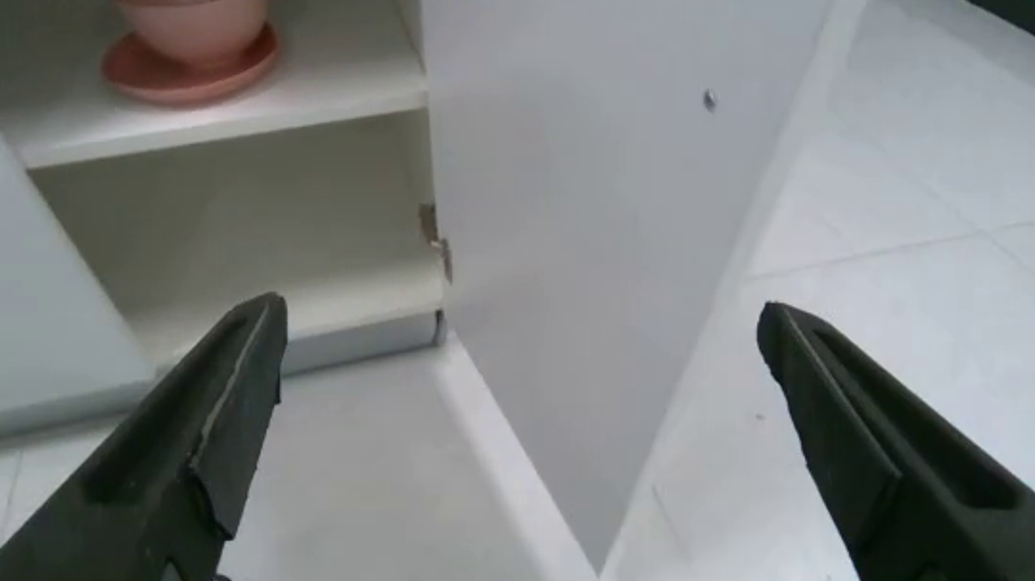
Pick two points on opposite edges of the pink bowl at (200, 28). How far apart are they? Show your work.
Physical size ~ 11.4 cm
Edges: (135, 28), (261, 28)
Apparent size = 261 - 135 = 126 px
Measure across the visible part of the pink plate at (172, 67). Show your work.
Physical size ~ 16.3 cm
Edges: (102, 72), (274, 62)
Apparent size = sqrt((274 - 102)**2 + (72 - 62)**2) = 172 px
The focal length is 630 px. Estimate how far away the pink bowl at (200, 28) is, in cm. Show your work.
Distance = focal length * physical size / apparent size = 630 * 11.4 / 126 = 57.0 cm
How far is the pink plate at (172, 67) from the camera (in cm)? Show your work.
Distance = focal length * physical size / apparent size = 630 * 16.3 / 172 = 59.7 cm
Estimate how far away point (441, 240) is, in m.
0.734
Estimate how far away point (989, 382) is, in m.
0.876
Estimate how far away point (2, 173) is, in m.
0.541
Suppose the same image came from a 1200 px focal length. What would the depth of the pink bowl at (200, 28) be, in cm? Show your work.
Distance = focal length * physical size / apparent size = 1200 * 11.4 / 126 = 108.6 cm
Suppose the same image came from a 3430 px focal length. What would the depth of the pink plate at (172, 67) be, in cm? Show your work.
Distance = focal length * physical size / apparent size = 3430 * 16.3 / 172 = 325.1 cm
